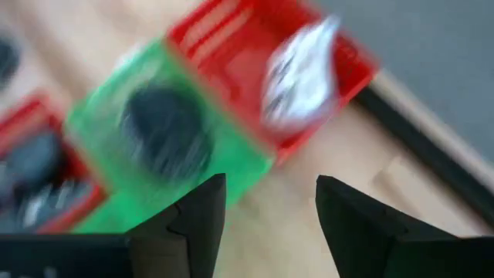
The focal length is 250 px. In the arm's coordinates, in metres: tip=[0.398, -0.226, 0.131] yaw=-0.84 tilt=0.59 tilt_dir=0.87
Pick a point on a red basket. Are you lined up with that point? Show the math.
Red basket: pixel (228, 35)
Where the gripper would land: (271, 190)
Error right in the image ~ -0.043 m
Error up in the image ~ 0.162 m
Image right, in the arm's axes = (cos(yaw), sin(yaw)) = (cos(-0.84), sin(-0.84)) = (0.667, -0.745)
Image up, in the arm's axes = (-sin(yaw), cos(yaw)) = (0.745, 0.667)
Move = error right * image right + error up * image up = -0.043 * (0.667, -0.745) + 0.162 * (0.745, 0.667) = (0.092, 0.140) m
Goal = tip + move = (0.398, -0.226) + (0.092, 0.140) = (0.490, -0.086) m
Distance to move = sqrt(0.092**2 + 0.140**2) = 0.168 m
Lined up (within 0.02 m)? 0.168 >= 0.02, so no
